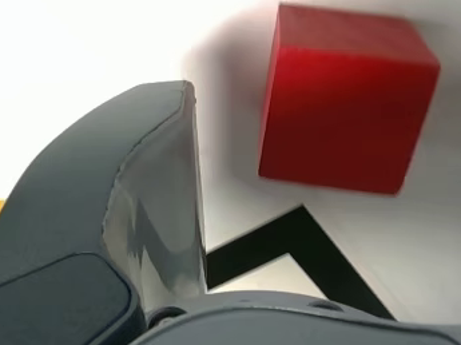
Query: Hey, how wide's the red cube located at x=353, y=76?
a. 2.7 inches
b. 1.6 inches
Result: b.
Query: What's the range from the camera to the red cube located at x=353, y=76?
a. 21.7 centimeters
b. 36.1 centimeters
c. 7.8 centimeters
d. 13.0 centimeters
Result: d.
